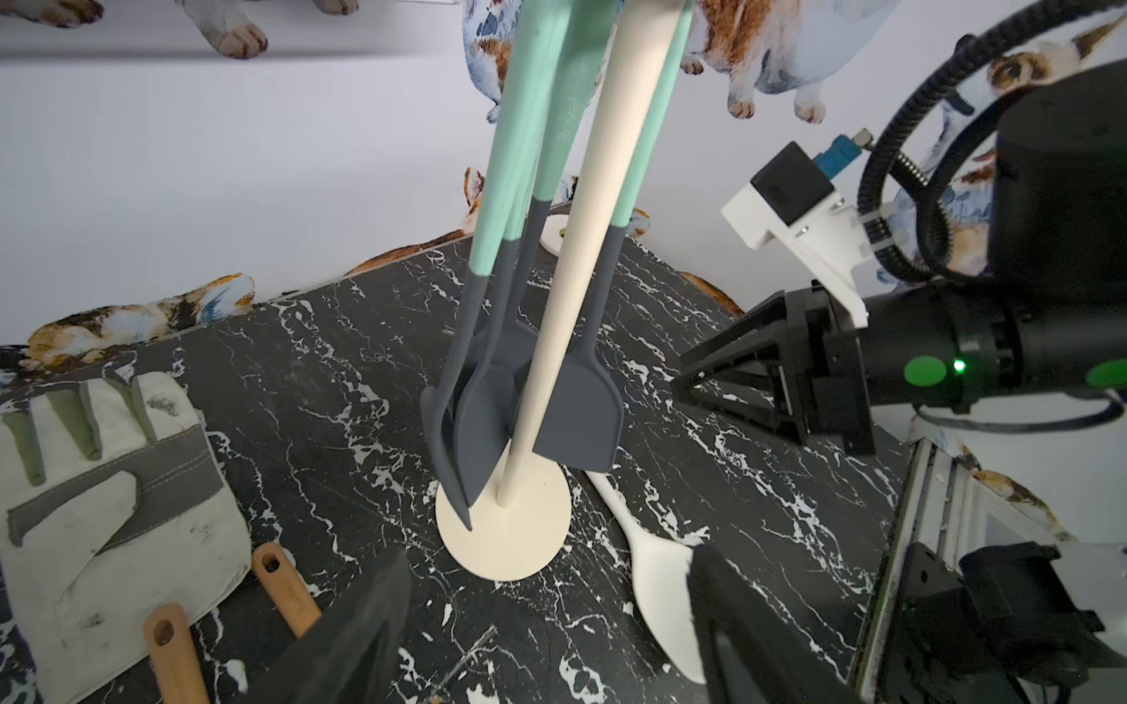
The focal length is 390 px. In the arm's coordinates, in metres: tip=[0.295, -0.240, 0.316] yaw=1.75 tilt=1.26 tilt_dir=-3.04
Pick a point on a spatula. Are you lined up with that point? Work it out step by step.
Spatula: pixel (659, 558)
Spot straight below the gripper: (462, 697)
Gap right in the picture ≈ 0.179 m
Gap up in the picture ≈ 0.102 m
Picture right, in the arm's axes = (cos(yaw), sin(yaw)) = (cos(1.75), sin(1.75)) = (-0.178, 0.984)
Picture up, in the arm's axes = (-sin(yaw), cos(yaw)) = (-0.984, -0.178)
Move = gap right × picture right + gap up × picture up = 0.179 × (-0.178, 0.984) + 0.102 × (-0.984, -0.178) = (-0.132, 0.158) m
Goal = tip + move = (0.295, -0.240) + (-0.132, 0.158) = (0.163, -0.082) m
Length of the move = √((-0.132)² + 0.158²) = 0.206 m
Lined up (within 0.02 m)? 0.206 ≥ 0.02, so no
